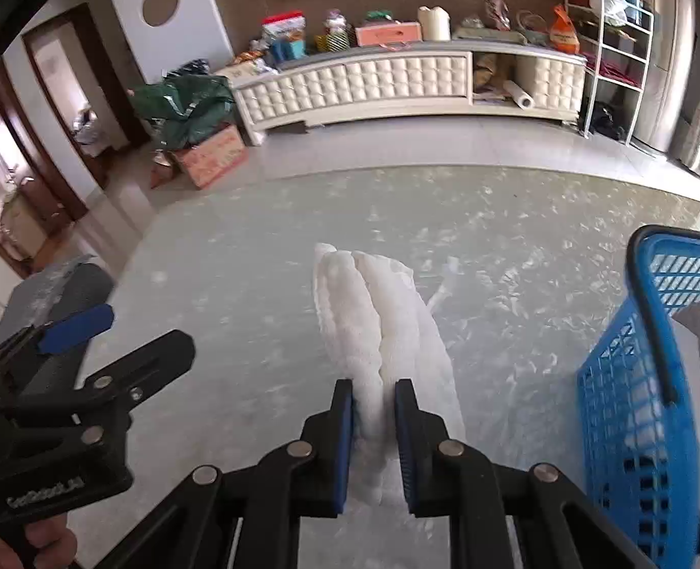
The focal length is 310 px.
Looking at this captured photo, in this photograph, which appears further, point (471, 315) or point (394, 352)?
point (471, 315)

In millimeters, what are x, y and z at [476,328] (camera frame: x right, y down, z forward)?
(104, 35, 241)

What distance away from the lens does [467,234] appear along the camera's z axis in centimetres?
30.3

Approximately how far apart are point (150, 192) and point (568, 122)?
7.797 feet

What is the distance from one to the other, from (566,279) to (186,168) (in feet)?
4.933

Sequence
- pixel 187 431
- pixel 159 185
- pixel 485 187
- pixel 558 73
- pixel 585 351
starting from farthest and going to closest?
pixel 159 185 → pixel 558 73 → pixel 485 187 → pixel 187 431 → pixel 585 351

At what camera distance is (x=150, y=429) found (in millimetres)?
249

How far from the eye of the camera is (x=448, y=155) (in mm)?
1089

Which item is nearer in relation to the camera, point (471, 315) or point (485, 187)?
point (471, 315)

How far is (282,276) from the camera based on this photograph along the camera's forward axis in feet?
1.064

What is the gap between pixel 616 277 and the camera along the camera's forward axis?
23.4cm

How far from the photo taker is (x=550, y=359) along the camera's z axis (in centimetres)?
20.8

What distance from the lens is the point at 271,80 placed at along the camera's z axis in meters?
1.200

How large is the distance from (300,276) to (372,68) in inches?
49.00

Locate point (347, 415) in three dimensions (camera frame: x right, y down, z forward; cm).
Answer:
(-0.1, 4.3, 9.6)

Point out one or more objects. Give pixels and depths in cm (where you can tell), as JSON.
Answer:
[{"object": "blue basket", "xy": [641, 369]}, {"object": "table", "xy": [249, 288], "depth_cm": 32.5}, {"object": "white fluffy cloth", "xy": [371, 313], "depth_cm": 14.1}]

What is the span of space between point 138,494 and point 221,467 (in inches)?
4.82

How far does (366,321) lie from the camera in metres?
0.137
